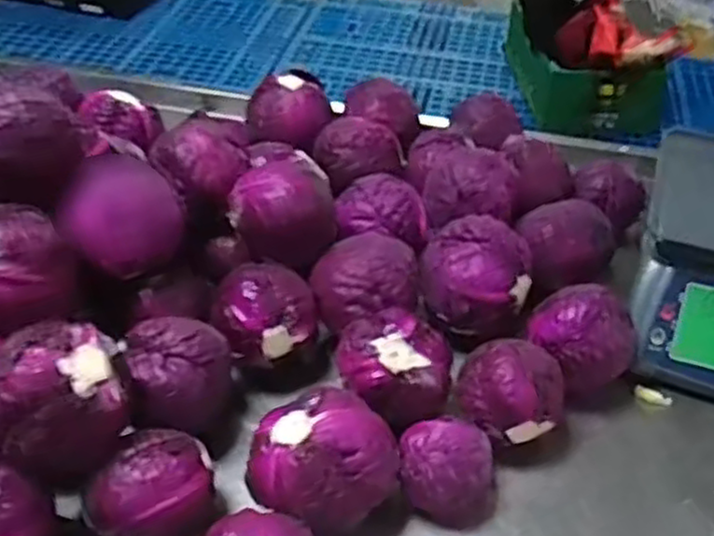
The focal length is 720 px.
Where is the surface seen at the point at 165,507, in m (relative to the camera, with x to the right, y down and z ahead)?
(-0.159, 0.201, 0.605)

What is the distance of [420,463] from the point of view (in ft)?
2.065

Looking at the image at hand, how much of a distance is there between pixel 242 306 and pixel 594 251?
1.276 ft

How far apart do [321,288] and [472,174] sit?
0.724 feet

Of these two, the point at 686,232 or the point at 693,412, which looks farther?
the point at 686,232

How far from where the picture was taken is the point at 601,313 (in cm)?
71.2

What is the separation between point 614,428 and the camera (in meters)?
0.733

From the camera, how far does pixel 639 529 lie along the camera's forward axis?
2.057 ft

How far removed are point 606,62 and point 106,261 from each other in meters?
2.054

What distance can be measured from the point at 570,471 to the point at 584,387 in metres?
0.093

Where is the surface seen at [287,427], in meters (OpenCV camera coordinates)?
(-0.057, 0.134, 0.606)

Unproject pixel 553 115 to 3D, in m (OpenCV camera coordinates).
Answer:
(0.678, -0.515, 2.502)

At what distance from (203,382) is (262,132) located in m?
0.469

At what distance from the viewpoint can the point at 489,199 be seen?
33.01 inches

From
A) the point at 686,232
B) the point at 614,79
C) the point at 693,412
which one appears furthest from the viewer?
the point at 614,79

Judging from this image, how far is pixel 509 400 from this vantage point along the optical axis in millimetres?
661

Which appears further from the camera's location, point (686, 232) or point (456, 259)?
point (686, 232)

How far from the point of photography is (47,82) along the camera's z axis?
1064mm

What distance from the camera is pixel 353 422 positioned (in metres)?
0.608

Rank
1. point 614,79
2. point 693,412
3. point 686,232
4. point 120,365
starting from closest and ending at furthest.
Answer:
point 120,365 < point 693,412 < point 686,232 < point 614,79

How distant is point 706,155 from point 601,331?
37.0cm

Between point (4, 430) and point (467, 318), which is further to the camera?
point (467, 318)

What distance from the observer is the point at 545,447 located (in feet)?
2.333
